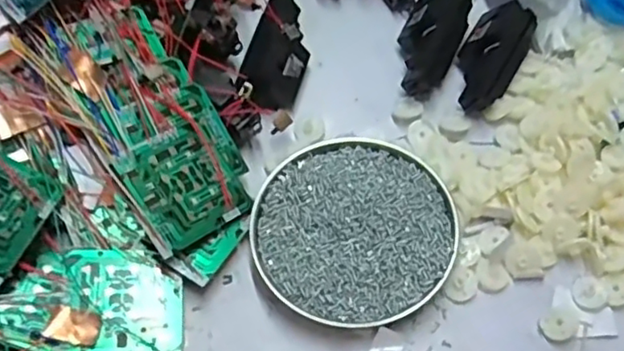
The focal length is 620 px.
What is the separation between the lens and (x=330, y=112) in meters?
0.486

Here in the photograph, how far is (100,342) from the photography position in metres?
0.376

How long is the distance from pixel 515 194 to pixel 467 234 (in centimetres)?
4.2

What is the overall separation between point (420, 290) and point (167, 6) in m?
0.261

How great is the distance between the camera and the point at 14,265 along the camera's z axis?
387 millimetres

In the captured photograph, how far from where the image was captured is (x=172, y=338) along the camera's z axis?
1.277 feet

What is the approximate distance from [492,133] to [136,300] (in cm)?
28.5

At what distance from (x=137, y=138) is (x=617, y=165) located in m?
0.330

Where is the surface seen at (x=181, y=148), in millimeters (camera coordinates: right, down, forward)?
(-87, -16, 422)

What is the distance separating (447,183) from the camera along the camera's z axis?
43.8cm

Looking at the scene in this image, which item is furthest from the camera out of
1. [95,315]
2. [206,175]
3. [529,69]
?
[529,69]

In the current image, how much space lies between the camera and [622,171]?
1.387 feet

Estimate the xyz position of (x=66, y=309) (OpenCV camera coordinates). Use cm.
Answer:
(-14.9, 8.3, 37.8)

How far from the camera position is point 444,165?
1.461ft

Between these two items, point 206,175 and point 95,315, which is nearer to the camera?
point 95,315

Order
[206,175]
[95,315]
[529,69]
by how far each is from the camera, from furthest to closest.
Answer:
[529,69]
[206,175]
[95,315]

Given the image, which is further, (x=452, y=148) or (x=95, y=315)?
(x=452, y=148)

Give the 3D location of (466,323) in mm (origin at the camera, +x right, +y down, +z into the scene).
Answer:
(103, 99, 398)

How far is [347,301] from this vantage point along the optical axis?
389mm

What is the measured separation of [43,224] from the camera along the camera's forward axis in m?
0.397

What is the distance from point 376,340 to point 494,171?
0.150 meters

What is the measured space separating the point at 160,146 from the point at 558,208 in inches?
10.72

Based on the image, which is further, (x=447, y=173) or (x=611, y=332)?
(x=447, y=173)
